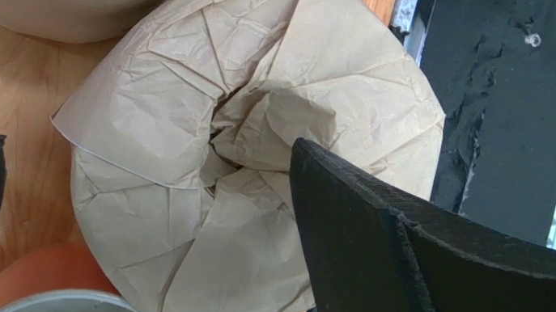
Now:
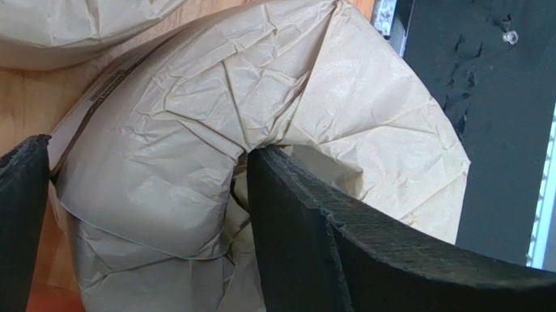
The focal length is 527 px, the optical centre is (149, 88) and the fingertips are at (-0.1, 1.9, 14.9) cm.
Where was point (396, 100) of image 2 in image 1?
[371, 53]
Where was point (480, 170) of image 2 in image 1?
[496, 169]
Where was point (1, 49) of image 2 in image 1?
[36, 4]
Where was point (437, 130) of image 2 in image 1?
[411, 83]
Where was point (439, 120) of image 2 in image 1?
[413, 75]
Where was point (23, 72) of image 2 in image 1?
[58, 44]
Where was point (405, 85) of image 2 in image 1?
[381, 40]
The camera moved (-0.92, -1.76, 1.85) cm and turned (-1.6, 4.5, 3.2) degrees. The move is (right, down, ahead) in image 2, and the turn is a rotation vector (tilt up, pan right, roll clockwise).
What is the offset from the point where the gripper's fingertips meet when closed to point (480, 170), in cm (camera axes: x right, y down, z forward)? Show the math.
Match in image 1: (496, 169)
Lens distortion: small
Corrected for the turn = (496, 169) rotated by (1.6, -4.5, -3.2) degrees = (442, 133)
Shift in x = 442 - 480 = -38 px
Pixels from centre = 442 - 149 = 293 px
Depth = (focal length * move right - pixels from centre * move ahead) / shift = (527 * (-0.92) - 293 * 1.85) / (-38) = (-484.84 - 542.05) / (-38) = -1026.89 / (-38) = 27.0 cm
Right of the camera: about 17.1 cm
Down from the camera: about 4.3 cm
From the fingertips = (right, down, depth) - fingertips = (17.1, 4.3, 27.0) - (-0.1, 1.9, 14.9) = (17.2, 2.4, 12.1) cm
Is that point where the fingertips would close? no
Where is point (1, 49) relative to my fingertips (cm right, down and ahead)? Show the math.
Match in image 1: (36, 4)
Lens distortion: small
Corrected for the turn = (36, 4) rotated by (1.6, -4.5, -3.2) degrees = (-14, -5)
Shift in y = -5 - 49 = -54 px
Pixels from centre = -5 - 88 = -93 px
Depth = (focal length * move down - pixels from centre * move ahead) / shift = (527 * (-1.76) - (-93) * 1.85) / (-54) = (-927.52 - (-172.05)) / (-54) = -755.47 / (-54) = 14.0 cm
Right of the camera = (x - centre x) * depth / focal length = (1 - 149) * 14.0 / 527 = -3.9 cm
Down from the camera = (y - centre y) * depth / focal length = (49 - 88) * 14.0 / 527 = -1.0 cm
From the fingertips = (right, down, depth) - fingertips = (-3.9, -1.0, 14.0) - (-0.1, 1.9, 14.9) = (-3.8, -2.9, -0.9) cm
Is that point where the fingertips would close? no
